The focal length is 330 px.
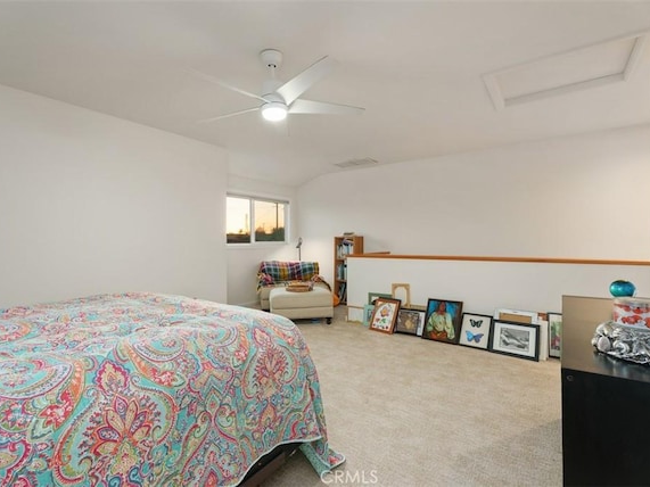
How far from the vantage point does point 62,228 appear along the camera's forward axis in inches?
105

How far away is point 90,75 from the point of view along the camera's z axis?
231 cm

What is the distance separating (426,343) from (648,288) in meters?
1.95

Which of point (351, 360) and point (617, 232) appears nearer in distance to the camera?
point (351, 360)

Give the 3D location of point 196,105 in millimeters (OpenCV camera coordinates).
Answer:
(-1147, -1229, 2853)

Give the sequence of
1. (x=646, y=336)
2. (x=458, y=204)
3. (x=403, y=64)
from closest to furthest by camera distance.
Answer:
(x=646, y=336) < (x=403, y=64) < (x=458, y=204)

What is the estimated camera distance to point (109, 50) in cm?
204

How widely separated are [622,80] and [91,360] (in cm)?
388

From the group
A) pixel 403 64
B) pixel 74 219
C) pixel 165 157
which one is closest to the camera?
pixel 403 64

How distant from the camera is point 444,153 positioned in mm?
4666

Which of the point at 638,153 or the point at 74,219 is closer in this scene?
the point at 74,219

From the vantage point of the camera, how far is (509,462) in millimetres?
1640

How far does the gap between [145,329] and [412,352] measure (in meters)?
2.53

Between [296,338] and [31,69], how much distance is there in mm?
2622

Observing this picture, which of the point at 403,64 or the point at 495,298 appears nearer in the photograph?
the point at 403,64

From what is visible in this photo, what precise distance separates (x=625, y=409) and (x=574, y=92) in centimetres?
292

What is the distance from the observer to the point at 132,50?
6.75 ft

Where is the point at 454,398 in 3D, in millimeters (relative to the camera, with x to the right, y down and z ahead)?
(877, 1056, 2265)

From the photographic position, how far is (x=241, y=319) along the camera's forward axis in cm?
151

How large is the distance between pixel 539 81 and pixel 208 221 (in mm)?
3496

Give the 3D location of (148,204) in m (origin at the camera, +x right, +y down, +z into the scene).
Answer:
(-1.81, -0.40, 3.27)

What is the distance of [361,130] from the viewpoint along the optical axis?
3690 mm

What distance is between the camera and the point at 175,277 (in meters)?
3.52
